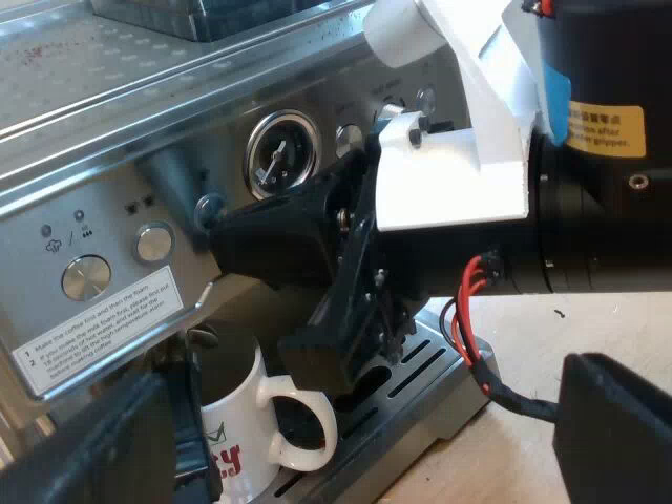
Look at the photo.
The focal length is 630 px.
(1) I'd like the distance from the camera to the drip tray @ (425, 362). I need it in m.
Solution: 0.492
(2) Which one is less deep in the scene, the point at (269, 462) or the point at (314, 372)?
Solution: point at (314, 372)
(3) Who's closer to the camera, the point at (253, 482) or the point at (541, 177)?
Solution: point at (541, 177)
